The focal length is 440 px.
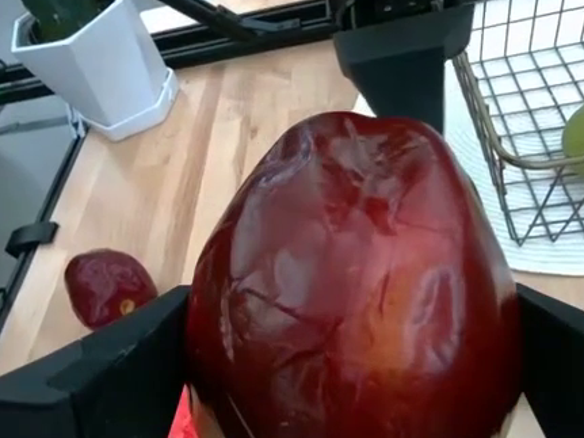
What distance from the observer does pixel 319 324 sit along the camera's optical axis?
0.073 meters

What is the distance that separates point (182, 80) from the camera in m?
0.600

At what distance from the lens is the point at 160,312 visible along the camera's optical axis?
0.287ft

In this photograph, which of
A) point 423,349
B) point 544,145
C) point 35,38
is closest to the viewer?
point 423,349

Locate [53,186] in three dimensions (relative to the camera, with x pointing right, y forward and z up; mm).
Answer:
(-289, 535, 39)

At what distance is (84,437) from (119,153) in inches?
20.60

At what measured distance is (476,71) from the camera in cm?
46.5

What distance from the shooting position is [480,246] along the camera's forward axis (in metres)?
0.082

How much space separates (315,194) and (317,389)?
35mm

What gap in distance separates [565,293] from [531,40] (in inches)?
11.25

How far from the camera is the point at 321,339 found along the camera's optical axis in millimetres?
72

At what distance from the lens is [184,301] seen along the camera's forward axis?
9.5 centimetres

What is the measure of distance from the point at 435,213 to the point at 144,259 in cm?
39.2

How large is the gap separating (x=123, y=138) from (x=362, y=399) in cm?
55.0

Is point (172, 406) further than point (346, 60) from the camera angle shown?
No

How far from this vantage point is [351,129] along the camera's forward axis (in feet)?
0.317

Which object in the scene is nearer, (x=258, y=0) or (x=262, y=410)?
(x=262, y=410)

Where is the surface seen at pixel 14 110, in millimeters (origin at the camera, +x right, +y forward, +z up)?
(-1466, 2334, 572)

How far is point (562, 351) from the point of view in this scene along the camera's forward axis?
8.0 centimetres

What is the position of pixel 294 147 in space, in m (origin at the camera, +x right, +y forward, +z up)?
(0.001, 0.096, 0.016)

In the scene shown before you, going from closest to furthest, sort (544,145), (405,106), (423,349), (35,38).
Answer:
(423,349), (405,106), (544,145), (35,38)

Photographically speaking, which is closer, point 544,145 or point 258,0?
point 544,145

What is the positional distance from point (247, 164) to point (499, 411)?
1.356ft
